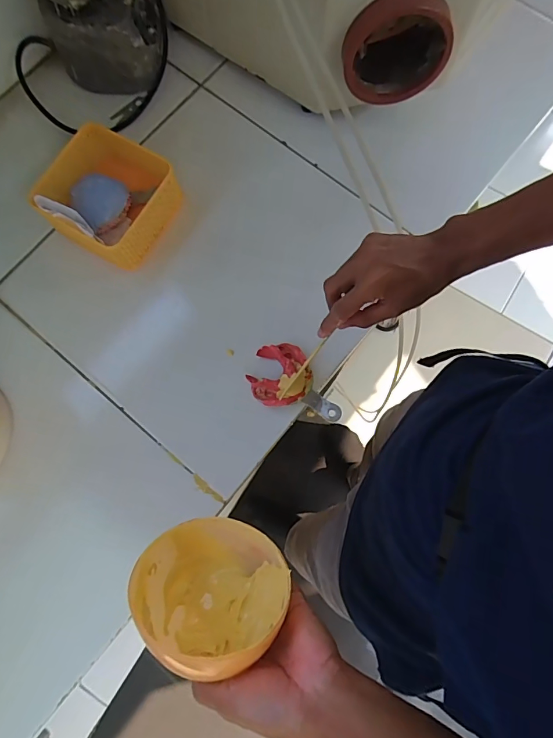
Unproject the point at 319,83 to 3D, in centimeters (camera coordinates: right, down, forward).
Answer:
(4.3, -28.4, 41.9)

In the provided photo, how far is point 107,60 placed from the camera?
1.769 ft

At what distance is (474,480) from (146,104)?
0.637 metres

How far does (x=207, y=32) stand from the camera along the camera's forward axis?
572 millimetres

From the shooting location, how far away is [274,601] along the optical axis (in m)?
0.343

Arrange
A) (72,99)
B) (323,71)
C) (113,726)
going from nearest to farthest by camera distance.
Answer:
(323,71) < (72,99) < (113,726)

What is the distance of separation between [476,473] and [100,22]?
2.119ft

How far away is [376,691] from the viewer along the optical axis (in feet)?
0.931

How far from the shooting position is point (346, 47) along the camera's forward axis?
1.554 ft

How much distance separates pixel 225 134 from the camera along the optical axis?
58.5cm

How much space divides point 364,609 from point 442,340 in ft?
3.612

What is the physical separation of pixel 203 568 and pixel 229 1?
0.650m

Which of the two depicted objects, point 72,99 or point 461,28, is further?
point 72,99

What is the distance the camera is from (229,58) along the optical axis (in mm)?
584

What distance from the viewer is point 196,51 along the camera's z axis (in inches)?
23.80

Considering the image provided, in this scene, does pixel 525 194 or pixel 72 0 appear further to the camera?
pixel 72 0

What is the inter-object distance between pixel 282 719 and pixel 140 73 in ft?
2.353

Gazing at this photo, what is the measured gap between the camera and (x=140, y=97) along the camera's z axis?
1.944 feet

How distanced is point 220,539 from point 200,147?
1.647 ft

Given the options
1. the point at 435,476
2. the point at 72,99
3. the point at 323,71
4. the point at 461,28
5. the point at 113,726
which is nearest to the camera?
the point at 435,476

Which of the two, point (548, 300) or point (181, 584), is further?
point (548, 300)

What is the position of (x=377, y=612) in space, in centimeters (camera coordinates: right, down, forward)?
(10.1, 24.3, 42.0)

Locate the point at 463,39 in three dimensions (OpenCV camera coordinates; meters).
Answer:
(0.212, -0.374, 0.478)
